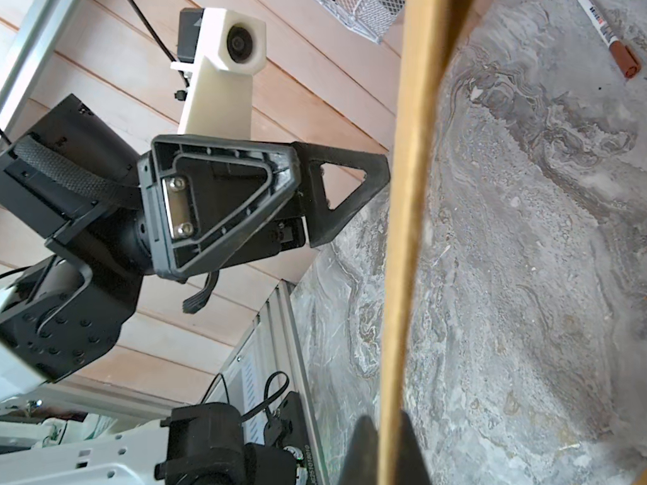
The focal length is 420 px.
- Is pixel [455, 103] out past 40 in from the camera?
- No.
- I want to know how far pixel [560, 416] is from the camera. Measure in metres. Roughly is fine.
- I'd say 0.29 m.
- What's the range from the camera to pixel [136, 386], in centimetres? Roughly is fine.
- It's roughly 80 cm from the lens.
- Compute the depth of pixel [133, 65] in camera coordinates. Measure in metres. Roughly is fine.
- Close to 0.56 m.
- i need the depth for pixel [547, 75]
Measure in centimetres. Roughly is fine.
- Depth: 41 cm.
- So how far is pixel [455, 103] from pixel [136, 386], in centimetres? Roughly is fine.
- 68 cm or so.
